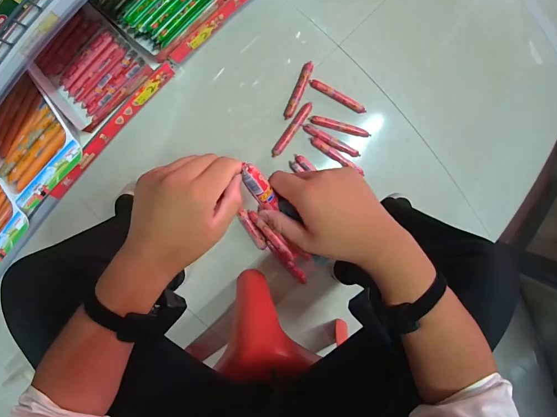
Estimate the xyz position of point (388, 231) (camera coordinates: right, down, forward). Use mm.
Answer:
(110, 23, 327)

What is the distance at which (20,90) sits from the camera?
1.894ft

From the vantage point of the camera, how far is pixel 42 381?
0.277m

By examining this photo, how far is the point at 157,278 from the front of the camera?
30.7 centimetres

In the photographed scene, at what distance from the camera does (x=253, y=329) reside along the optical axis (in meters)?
0.685

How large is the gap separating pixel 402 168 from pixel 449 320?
0.669 metres

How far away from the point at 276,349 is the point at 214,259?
12.25 inches

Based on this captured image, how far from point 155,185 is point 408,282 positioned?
0.267 meters

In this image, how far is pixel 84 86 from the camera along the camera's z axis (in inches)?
24.38

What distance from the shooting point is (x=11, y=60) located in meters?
0.312

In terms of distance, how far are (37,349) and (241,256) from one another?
0.577 meters

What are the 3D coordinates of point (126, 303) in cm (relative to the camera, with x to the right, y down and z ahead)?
(-14.4, 9.5, 30.0)

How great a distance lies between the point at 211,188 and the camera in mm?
301

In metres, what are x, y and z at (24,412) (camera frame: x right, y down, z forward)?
(-0.260, 0.236, 0.246)

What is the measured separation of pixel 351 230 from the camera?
12.60 inches

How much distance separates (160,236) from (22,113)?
60.8 centimetres

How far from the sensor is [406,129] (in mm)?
915
